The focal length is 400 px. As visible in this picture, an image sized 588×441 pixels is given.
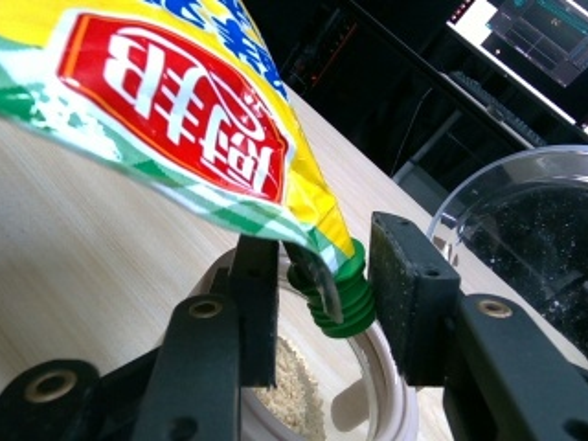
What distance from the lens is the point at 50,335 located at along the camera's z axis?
0.561 ft

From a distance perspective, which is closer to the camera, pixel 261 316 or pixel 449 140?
pixel 261 316

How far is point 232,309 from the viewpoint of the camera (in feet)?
0.231

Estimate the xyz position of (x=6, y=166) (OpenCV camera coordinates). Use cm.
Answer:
(-16.0, -3.0, 21.8)

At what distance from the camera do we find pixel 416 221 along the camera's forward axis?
0.532 m

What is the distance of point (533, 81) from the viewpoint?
1.494 m

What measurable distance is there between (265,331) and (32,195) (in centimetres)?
19.8

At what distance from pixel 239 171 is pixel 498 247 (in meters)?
0.124

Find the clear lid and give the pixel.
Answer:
(563, 258)

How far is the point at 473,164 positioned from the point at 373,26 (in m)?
0.933

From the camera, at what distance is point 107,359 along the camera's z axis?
0.178 meters

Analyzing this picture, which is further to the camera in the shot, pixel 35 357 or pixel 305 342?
pixel 305 342

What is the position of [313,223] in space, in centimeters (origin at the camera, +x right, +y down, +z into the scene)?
(0.4, 0.1, 7.6)

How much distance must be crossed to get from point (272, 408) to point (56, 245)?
0.143 meters

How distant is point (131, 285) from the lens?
0.212m

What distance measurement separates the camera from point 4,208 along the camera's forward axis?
20.0 cm

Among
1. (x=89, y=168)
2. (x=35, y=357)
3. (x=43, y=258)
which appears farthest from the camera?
(x=89, y=168)

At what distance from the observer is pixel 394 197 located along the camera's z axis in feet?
1.795
